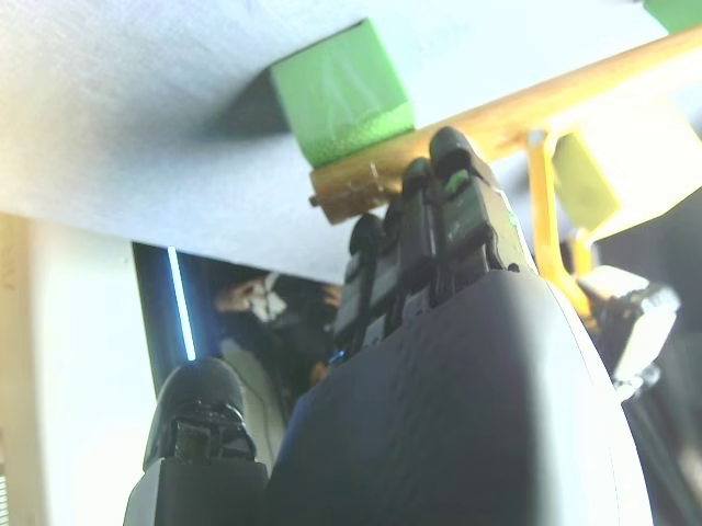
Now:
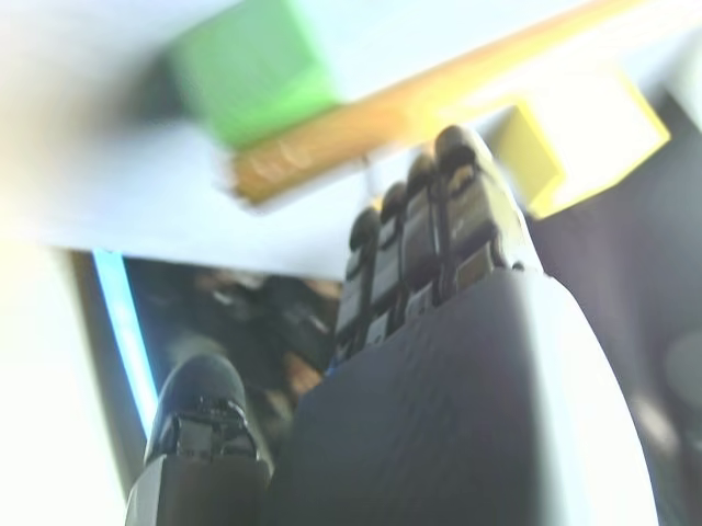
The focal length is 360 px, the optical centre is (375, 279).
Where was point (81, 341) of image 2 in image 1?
[146, 332]
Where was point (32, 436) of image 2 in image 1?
[96, 416]
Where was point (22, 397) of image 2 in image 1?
[91, 378]
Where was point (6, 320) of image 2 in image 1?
[83, 308]
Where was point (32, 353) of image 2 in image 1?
[103, 339]
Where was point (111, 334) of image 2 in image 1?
[172, 328]
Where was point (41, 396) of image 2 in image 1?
[107, 379]
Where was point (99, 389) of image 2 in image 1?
[157, 378]
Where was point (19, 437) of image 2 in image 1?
[84, 416]
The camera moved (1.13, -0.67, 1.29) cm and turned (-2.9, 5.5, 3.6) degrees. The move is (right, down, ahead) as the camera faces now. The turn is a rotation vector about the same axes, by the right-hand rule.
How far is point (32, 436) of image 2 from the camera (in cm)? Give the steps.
Same point in image 1: (96, 416)
Lens distortion: too large to triangulate
Depth by eye ≈ 32.2 cm
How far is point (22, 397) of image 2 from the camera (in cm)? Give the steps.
Same point in image 1: (91, 378)
Lens distortion: too large to triangulate
Depth by eye ≈ 32.6 cm
